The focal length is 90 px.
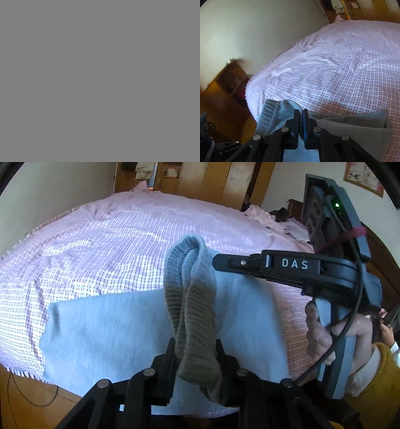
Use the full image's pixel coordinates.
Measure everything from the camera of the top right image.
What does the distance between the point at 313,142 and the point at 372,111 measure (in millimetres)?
145

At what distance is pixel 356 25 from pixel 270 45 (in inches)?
62.21

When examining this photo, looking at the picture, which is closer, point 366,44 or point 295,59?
point 366,44

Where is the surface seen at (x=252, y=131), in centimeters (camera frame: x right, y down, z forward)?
(-62.5, 64.2, 91.2)

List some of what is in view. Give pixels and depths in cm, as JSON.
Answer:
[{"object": "low wooden cabinet", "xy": [227, 84], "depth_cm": 110.6}, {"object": "white wall", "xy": [242, 27], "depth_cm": 122.2}]

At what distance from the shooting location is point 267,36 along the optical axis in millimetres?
1621

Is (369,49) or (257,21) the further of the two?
(257,21)

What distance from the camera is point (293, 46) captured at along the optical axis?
0.836 meters

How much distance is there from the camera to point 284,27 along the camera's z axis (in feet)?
5.958

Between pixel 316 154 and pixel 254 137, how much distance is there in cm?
8.1

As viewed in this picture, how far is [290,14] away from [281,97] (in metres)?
2.353

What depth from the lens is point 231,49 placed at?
1.202 metres

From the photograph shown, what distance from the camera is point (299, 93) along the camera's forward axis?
26.6cm

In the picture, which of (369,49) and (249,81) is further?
(249,81)

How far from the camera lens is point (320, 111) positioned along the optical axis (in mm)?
188

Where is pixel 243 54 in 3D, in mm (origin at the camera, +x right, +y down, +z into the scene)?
(-1041, -517, 1384)

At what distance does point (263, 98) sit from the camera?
0.381m

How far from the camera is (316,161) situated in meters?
0.081
